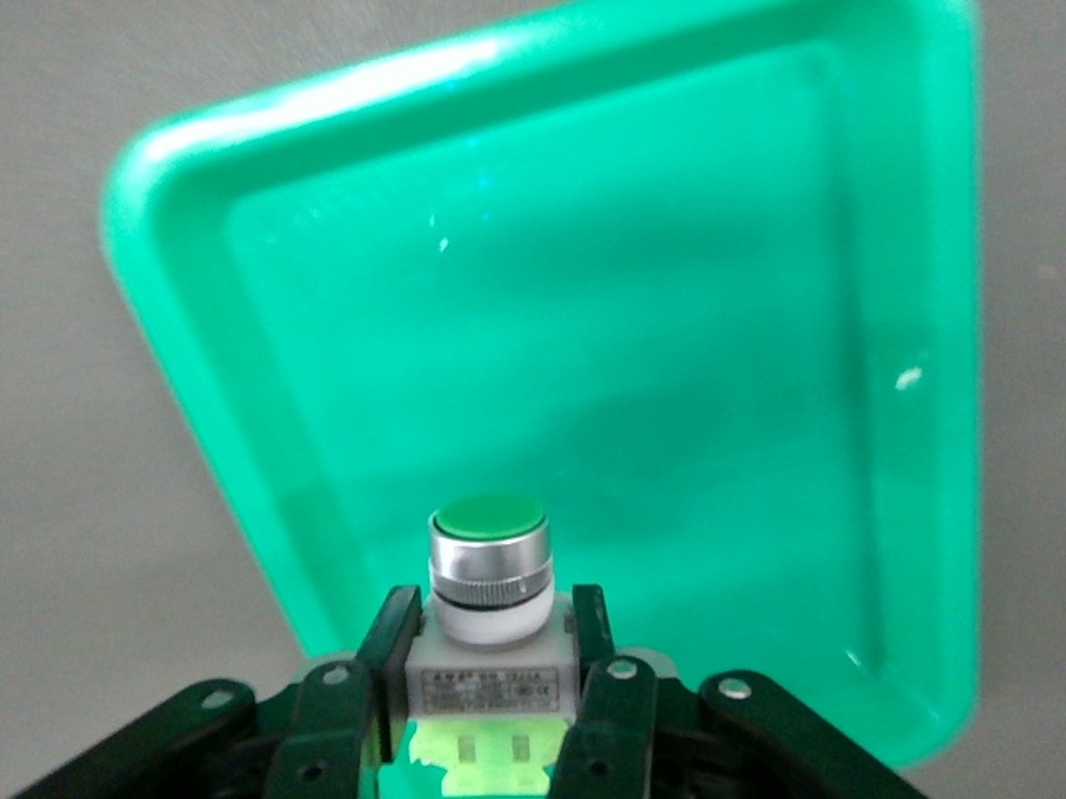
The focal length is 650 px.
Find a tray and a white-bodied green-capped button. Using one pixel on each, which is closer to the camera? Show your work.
Tray: at (667, 250), depth ≈ 22.8 cm
White-bodied green-capped button: at (488, 558), depth ≈ 13.5 cm
Depths: 13.5 < 22.8
Answer: white-bodied green-capped button
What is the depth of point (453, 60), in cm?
18.3
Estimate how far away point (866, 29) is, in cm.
19.4
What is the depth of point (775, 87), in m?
0.211
